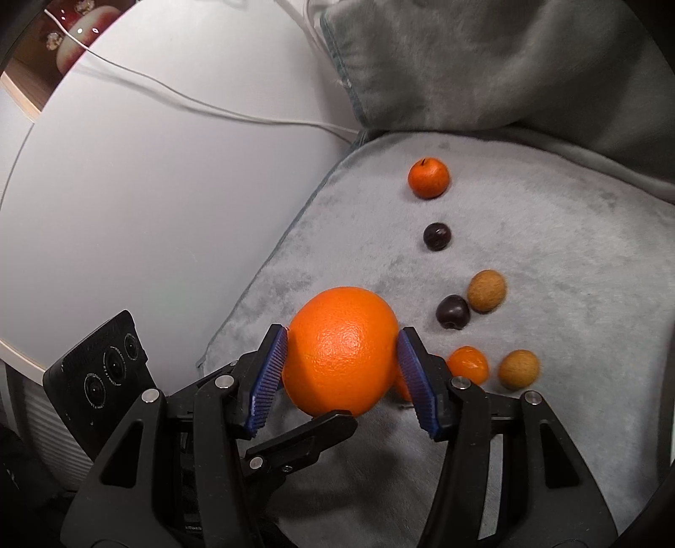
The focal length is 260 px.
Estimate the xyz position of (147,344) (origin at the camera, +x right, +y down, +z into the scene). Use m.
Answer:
(-0.261, 0.106, 0.270)

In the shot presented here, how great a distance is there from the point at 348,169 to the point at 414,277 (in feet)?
0.633

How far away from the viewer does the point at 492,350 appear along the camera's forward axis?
0.473ft

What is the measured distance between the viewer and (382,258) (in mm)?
234

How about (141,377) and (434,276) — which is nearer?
(141,377)

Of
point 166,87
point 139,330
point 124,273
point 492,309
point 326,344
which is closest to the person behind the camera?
point 326,344

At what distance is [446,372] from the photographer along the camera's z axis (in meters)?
0.079

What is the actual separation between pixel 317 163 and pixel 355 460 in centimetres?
35.1

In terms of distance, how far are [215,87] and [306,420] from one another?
1.168ft

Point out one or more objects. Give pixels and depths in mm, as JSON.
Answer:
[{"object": "big orange", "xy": [342, 350], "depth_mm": 108}]

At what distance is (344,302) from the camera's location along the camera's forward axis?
0.125m

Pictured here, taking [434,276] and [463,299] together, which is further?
[434,276]

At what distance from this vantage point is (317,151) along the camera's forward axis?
34.0cm

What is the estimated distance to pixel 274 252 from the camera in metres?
0.338

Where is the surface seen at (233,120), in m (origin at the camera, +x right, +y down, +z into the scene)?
(-0.125, -0.172, 0.253)

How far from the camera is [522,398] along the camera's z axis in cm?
6.0

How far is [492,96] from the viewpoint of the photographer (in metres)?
0.169

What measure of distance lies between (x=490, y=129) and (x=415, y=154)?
9.6 centimetres
